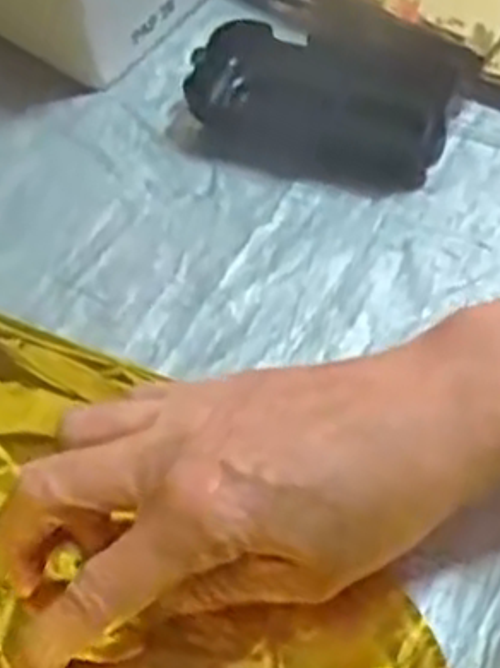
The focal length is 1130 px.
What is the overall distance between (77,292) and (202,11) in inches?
6.43

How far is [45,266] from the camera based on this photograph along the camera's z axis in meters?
0.46

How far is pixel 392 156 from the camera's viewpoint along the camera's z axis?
46.4 cm

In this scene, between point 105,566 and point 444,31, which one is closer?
point 105,566

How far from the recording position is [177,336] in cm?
44.0

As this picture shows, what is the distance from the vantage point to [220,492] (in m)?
0.32

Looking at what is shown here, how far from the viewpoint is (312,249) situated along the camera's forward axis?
0.46 metres

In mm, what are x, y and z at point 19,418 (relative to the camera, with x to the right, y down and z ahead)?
(-83, 31, 411)

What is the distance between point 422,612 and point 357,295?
5.22 inches

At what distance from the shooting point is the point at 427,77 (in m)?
0.47

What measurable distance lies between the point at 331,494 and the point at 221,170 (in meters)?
0.20

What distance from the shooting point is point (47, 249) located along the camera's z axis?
468 mm

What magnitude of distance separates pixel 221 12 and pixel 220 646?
0.30m

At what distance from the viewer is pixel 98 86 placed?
20.21 inches

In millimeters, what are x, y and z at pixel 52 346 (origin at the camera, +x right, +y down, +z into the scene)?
(-74, 5, 427)

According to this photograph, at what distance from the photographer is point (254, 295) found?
447 millimetres

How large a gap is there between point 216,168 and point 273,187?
27 mm

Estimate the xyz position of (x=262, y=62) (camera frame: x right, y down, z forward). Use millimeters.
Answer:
(6, -115, 490)
